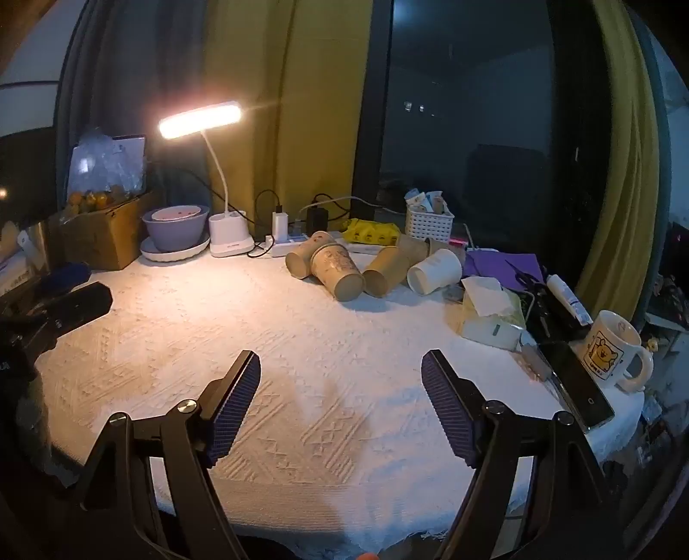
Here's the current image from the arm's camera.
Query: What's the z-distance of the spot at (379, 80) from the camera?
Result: 0.545 m
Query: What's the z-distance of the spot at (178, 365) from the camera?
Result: 0.255 m
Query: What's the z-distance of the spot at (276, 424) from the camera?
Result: 0.216 m
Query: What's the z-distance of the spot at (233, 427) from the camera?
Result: 0.078 m
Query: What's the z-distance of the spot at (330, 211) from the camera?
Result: 0.625 m
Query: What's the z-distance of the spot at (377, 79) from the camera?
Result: 0.542 m
